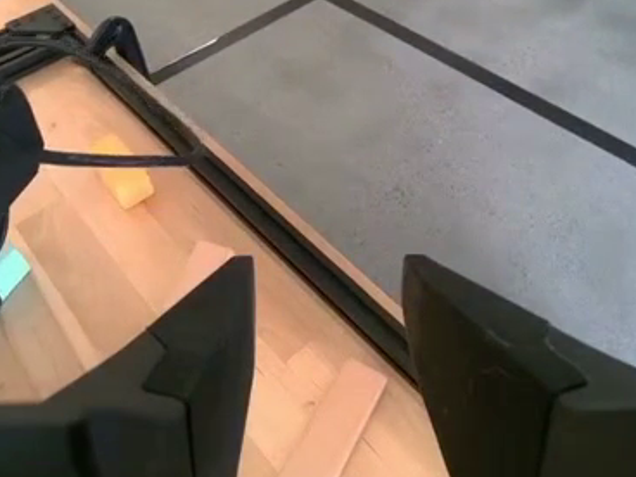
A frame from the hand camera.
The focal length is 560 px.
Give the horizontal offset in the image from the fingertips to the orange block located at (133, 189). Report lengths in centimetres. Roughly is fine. 14cm to the left, more or less.
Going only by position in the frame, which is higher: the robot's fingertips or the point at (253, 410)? In the frame, the robot's fingertips appear higher than the point at (253, 410).
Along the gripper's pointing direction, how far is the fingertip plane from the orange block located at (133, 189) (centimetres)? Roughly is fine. Still 36cm.
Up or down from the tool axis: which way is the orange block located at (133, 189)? You'd move down.
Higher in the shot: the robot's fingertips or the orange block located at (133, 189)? The orange block located at (133, 189) is higher in the shot.
